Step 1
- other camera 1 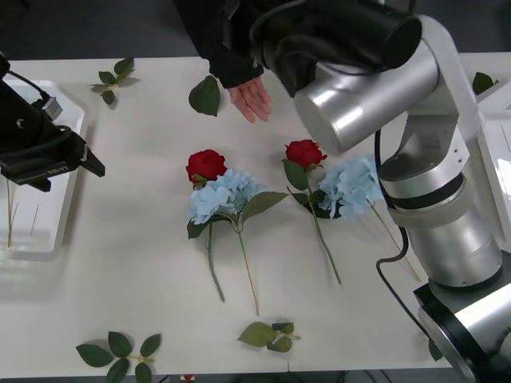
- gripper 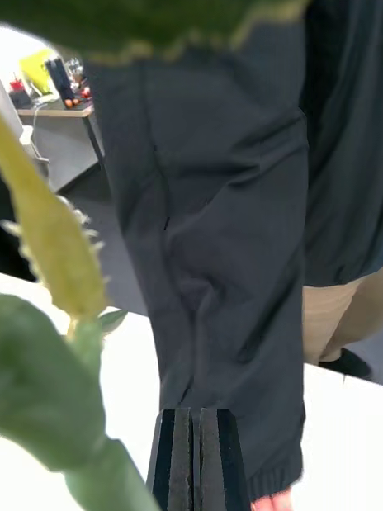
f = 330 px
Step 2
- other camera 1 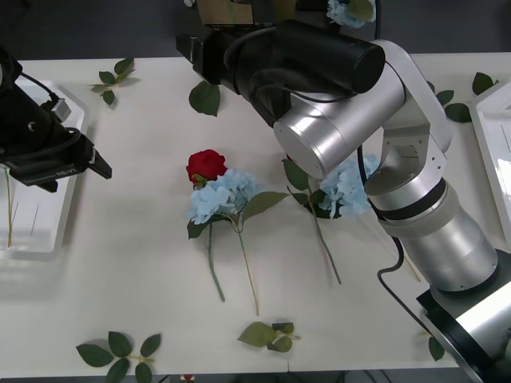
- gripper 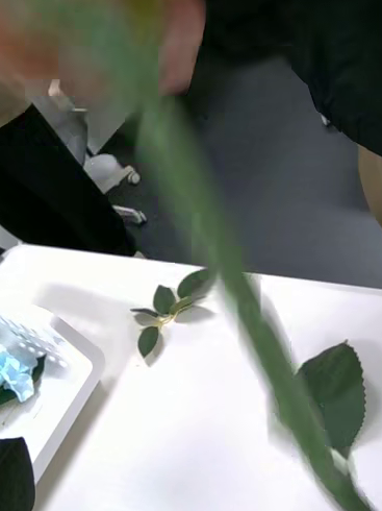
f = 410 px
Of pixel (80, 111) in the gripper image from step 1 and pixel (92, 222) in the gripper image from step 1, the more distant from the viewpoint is pixel (92, 222) in the gripper image from step 1.
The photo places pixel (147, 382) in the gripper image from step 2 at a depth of 50 centimetres.
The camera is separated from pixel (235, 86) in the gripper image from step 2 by 245 centimetres.
